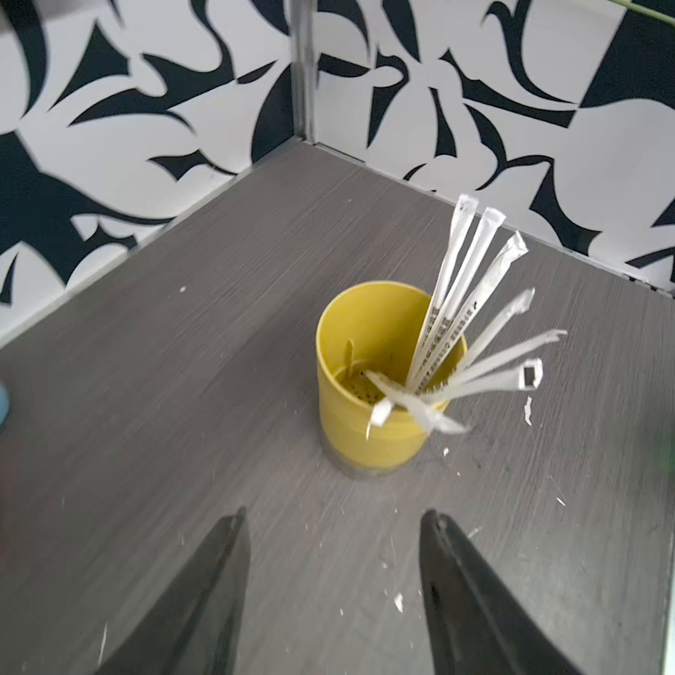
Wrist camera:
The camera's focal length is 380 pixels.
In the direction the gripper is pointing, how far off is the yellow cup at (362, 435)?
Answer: Moving straight along its axis, the tool tip reaches the level of the yellow cup at (362, 435) after 16.3 centimetres.
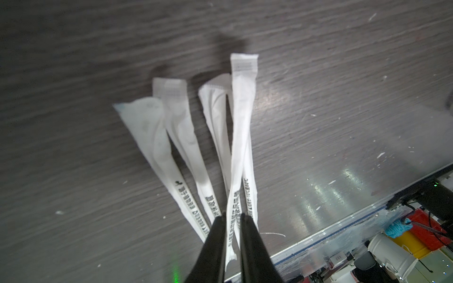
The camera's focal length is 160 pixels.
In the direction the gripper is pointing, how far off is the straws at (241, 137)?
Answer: Moving straight along its axis, the tool tip reaches the level of the straws at (241, 137) after 1.2 centimetres.
